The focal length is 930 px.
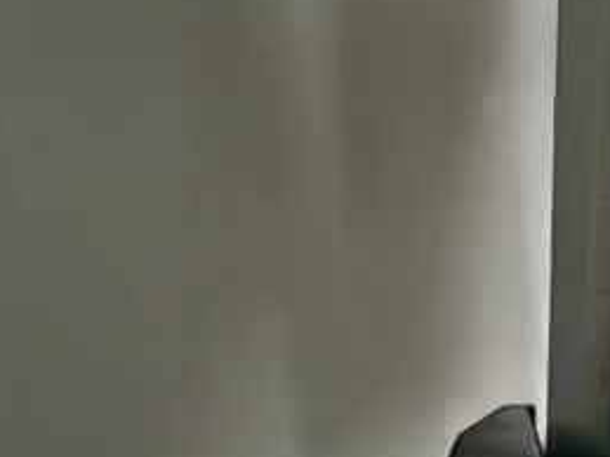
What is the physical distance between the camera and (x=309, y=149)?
0.138 m

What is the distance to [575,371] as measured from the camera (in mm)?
69

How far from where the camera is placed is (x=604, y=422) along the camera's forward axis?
0.069 meters

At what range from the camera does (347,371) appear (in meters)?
0.152

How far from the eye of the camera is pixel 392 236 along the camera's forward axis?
161mm

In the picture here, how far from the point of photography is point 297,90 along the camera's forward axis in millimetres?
134

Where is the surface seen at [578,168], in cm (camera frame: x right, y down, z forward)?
(2.0, -0.4, 6.7)

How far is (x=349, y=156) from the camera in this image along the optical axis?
0.486 feet

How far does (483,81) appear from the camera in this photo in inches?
7.75

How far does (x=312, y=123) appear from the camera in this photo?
0.138 meters
